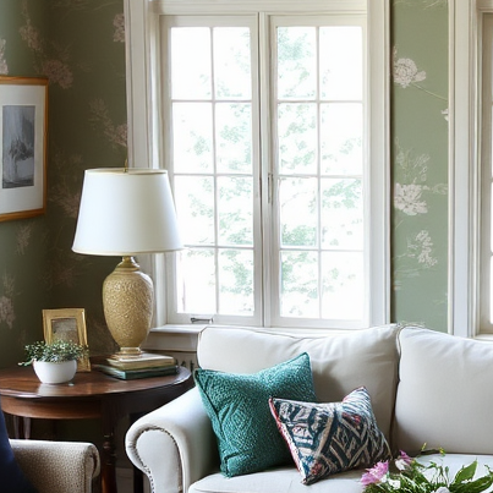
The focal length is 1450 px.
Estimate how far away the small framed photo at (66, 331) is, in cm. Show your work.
Edges: (80, 307), (80, 370)
Actual size: about 23.7 cm
Size in the image = 370 - 307 = 63 px
Distance = focal length * actual size / size in the image = 1450 * 23.7 / 63 = 545.5 cm
